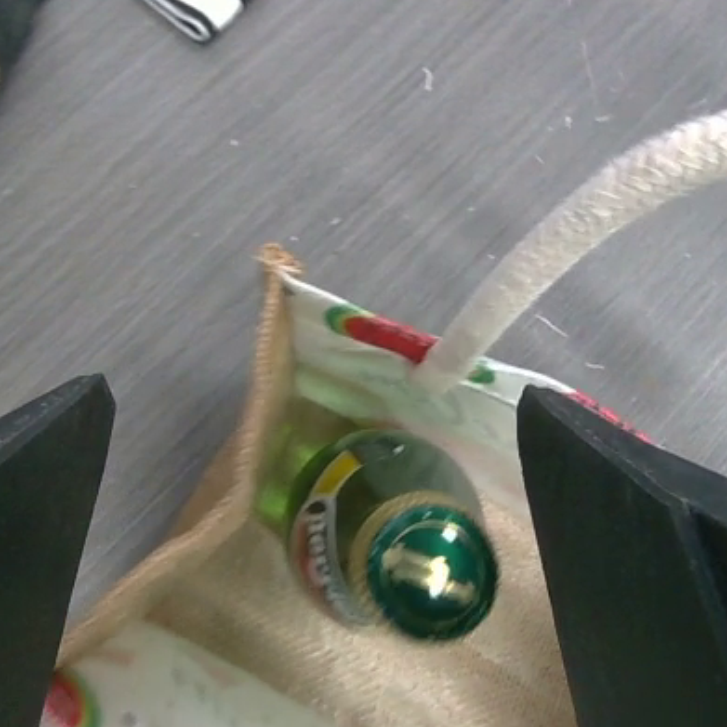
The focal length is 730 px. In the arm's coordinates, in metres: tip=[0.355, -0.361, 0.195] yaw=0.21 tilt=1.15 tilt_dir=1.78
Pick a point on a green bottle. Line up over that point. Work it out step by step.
Green bottle: pixel (337, 519)
Going straight down, the gripper lands at: (320, 461)
Gap right in the picture ≈ 0.006 m
Gap up in the picture ≈ -0.025 m
Picture right, in the arm's axes = (cos(yaw), sin(yaw)) = (cos(0.21), sin(0.21)) = (0.978, 0.208)
Picture up, in the arm's axes = (-sin(yaw), cos(yaw)) = (-0.208, 0.978)
Move = gap right × picture right + gap up × picture up = 0.006 × (0.978, 0.208) + (-0.025) × (-0.208, 0.978) = (0.011, -0.023) m
Goal = tip + move = (0.355, -0.361) + (0.011, -0.023) = (0.366, -0.384) m
Distance to move = √(0.011² + (-0.023)²) = 0.025 m
Lined up already (within 0.02 m)? 0.025 ≥ 0.02, so no
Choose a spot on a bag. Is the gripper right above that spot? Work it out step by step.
Bag: pixel (486, 692)
Going straight down, the gripper lands at: (320, 461)
Gap right in the picture ≈ 0.068 m
Gap up in the picture ≈ -0.093 m
Picture right, in the arm's axes = (cos(yaw), sin(yaw)) = (cos(0.21), sin(0.21)) = (0.978, 0.208)
Picture up, in the arm's axes = (-sin(yaw), cos(yaw)) = (-0.208, 0.978)
Move = gap right × picture right + gap up × picture up = 0.068 × (0.978, 0.208) + (-0.093) × (-0.208, 0.978) = (0.086, -0.077) m
Goal = tip + move = (0.355, -0.361) + (0.086, -0.077) = (0.441, -0.438) m
Distance to move = √(0.086² + (-0.077)²) = 0.115 m
Lined up (within 0.02 m)? 0.115 ≥ 0.02, so no
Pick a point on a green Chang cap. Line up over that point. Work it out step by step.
Green Chang cap: pixel (424, 556)
Going straight down, the gripper lands at: (320, 461)
Gap right in the picture ≈ 0.021 m
Gap up in the picture ≈ -0.031 m
Picture right, in the arm's axes = (cos(yaw), sin(yaw)) = (cos(0.21), sin(0.21)) = (0.978, 0.208)
Picture up, in the arm's axes = (-sin(yaw), cos(yaw)) = (-0.208, 0.978)
Move = gap right × picture right + gap up × picture up = 0.021 × (0.978, 0.208) + (-0.031) × (-0.208, 0.978) = (0.027, -0.026) m
Goal = tip + move = (0.355, -0.361) + (0.027, -0.026) = (0.382, -0.387) m
Distance to move = √(0.027² + (-0.026)²) = 0.037 m
Lined up already (within 0.02 m)? 0.037 ≥ 0.02, so no
